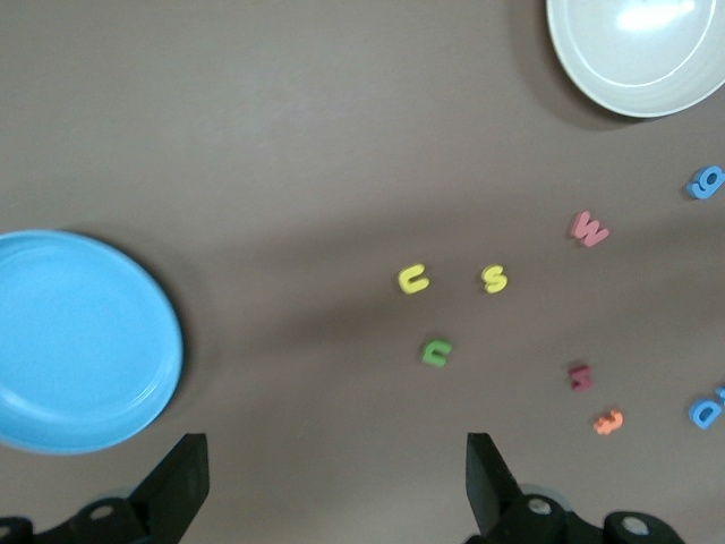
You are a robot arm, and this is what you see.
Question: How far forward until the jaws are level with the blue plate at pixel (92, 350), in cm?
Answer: 21.9 centimeters

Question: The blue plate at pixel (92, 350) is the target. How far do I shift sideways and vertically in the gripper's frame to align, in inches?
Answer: 9.1 inches left; 0.9 inches down

